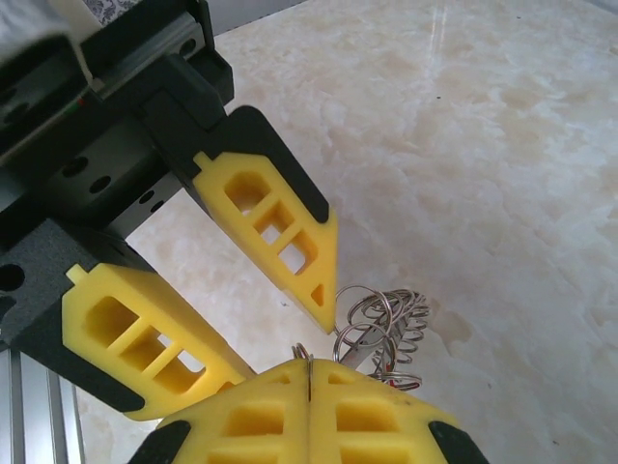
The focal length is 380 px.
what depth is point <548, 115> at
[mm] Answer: roughly 392mm
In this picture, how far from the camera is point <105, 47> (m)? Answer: roughly 0.093m
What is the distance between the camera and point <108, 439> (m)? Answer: roughly 0.273m
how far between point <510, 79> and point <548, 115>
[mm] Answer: roughly 67mm
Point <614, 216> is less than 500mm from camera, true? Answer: yes
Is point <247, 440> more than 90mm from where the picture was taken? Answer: no
